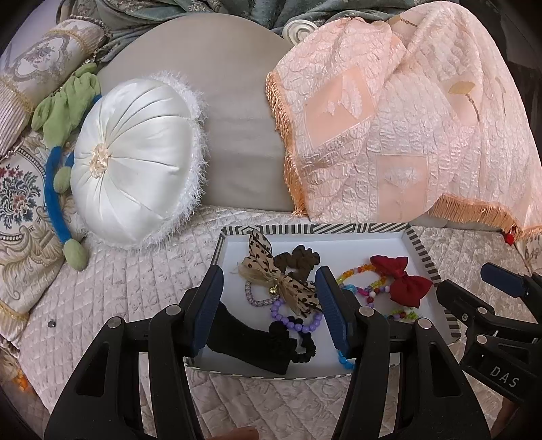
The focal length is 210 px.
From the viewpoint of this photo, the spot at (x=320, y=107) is 0.295 metres away.
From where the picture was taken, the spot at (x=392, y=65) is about 0.258 metres away.
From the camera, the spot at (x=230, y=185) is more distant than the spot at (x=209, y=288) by 0.366 metres.
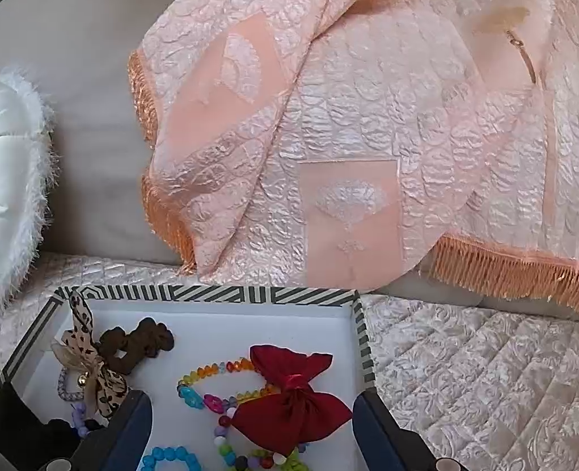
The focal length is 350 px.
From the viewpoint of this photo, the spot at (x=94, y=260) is 0.477 metres away.
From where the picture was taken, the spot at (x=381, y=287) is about 0.365 metres away.
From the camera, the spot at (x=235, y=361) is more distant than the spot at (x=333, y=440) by 0.059 metres.
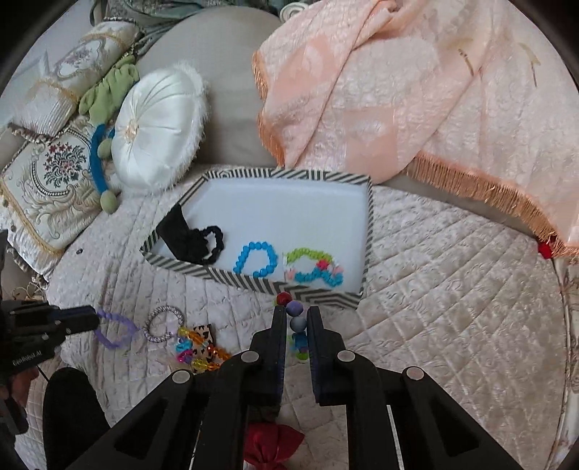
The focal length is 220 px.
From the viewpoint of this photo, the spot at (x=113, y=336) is 0.230 metres away.
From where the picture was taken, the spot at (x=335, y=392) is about 0.061 metres away.
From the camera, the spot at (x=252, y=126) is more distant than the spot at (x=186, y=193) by 0.076 metres.
